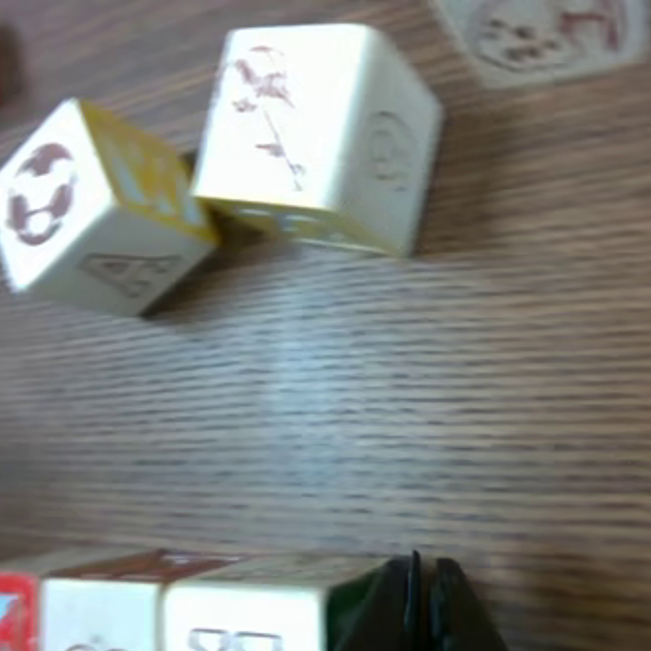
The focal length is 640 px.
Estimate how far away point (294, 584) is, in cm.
9.5
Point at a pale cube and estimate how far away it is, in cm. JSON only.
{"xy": [101, 227], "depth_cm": 12.1}
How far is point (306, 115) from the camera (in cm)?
10.0
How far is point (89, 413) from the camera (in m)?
0.15
